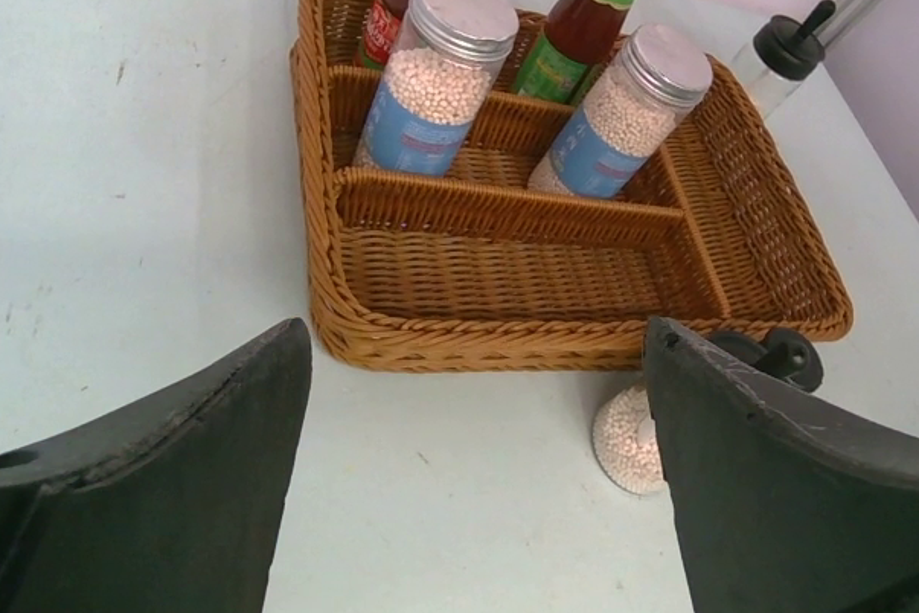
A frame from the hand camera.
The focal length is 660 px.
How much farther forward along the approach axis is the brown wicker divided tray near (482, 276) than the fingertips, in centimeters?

about 18.9 centimeters

